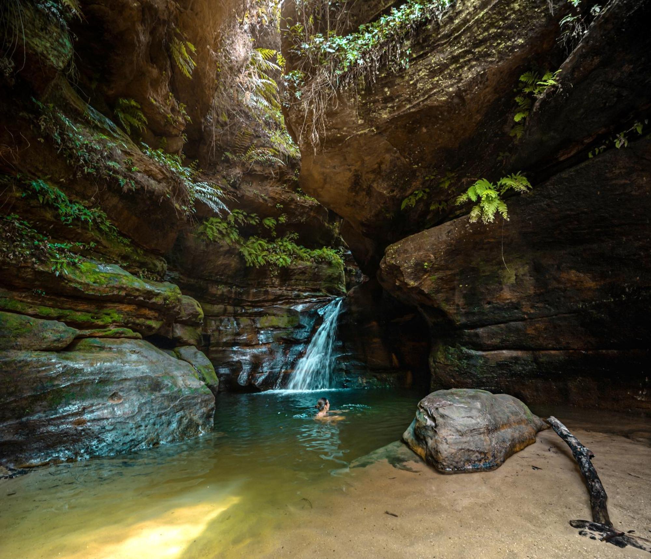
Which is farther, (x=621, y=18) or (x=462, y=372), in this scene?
(x=462, y=372)

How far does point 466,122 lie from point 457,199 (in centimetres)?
154

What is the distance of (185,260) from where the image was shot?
31.9ft

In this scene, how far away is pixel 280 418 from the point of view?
19.2 feet

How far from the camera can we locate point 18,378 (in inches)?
139

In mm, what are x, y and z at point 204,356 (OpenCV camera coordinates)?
(-3022, 1925, 7145)

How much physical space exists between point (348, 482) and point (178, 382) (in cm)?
350

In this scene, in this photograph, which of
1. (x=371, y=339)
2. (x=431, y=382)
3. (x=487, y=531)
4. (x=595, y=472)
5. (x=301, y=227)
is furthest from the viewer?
(x=301, y=227)

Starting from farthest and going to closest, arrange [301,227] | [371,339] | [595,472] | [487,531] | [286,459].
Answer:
[301,227] → [371,339] → [286,459] → [595,472] → [487,531]

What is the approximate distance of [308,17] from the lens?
6.60m

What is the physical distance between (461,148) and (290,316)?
7.98 meters

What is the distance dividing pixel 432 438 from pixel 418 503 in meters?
0.91

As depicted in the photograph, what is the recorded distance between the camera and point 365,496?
8.21 ft

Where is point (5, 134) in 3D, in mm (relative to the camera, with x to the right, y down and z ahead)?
(-4706, -2134, 4191)

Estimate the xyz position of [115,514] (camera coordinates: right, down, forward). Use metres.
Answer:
(-1.75, 1.95, 2.37)

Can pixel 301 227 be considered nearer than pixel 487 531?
No

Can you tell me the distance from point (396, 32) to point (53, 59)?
19.7ft

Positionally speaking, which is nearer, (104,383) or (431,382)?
(104,383)

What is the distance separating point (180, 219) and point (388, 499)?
24.5ft

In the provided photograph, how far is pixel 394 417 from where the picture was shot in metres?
5.46

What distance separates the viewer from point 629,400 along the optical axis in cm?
447

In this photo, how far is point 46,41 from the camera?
3947mm

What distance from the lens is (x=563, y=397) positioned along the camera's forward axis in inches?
202
